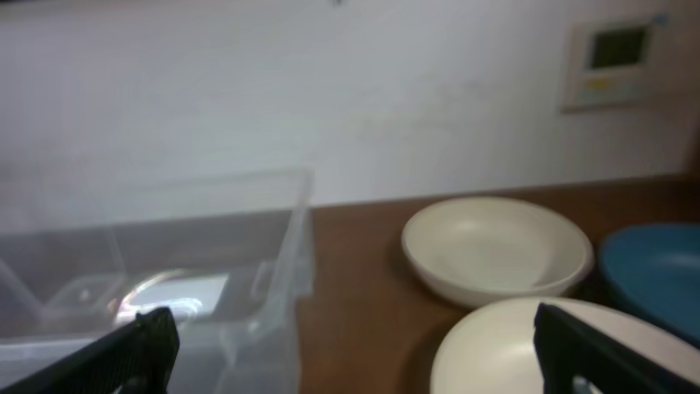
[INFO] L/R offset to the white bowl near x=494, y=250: 19.2 cm right
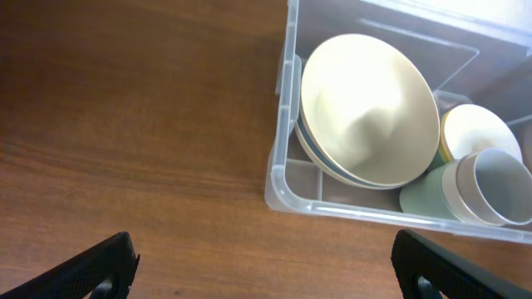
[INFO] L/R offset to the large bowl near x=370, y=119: 14.9 cm right
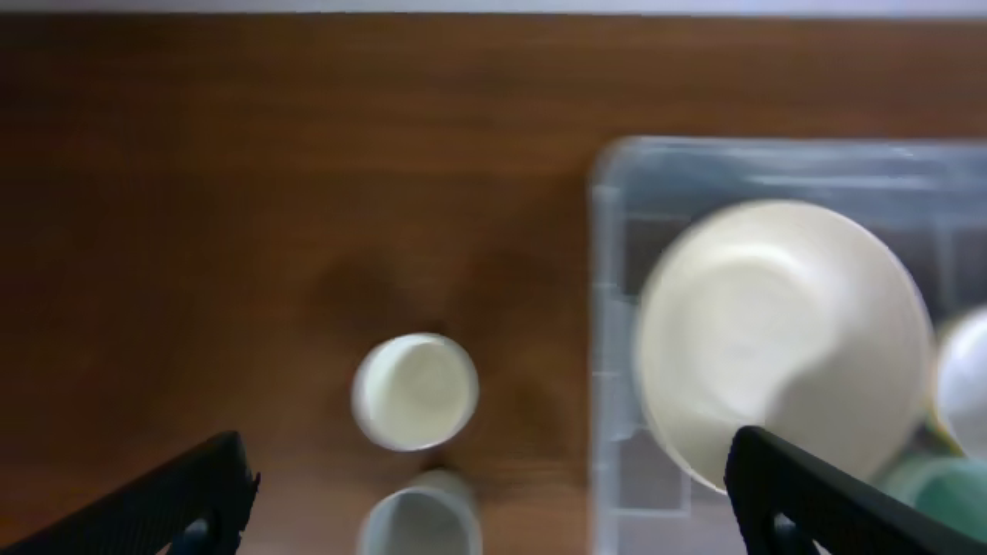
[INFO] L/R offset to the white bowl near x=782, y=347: 22.2 cm right
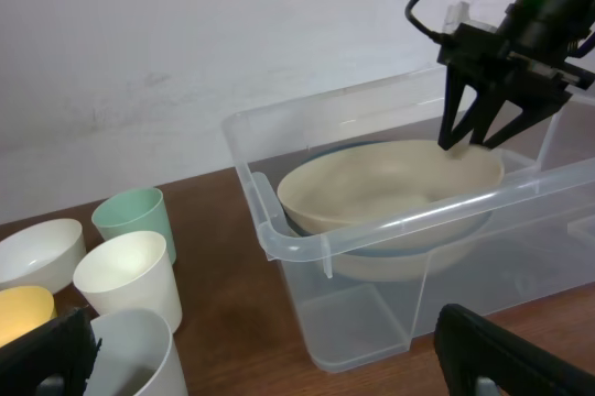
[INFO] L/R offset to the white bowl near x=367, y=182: 11.5 cm right
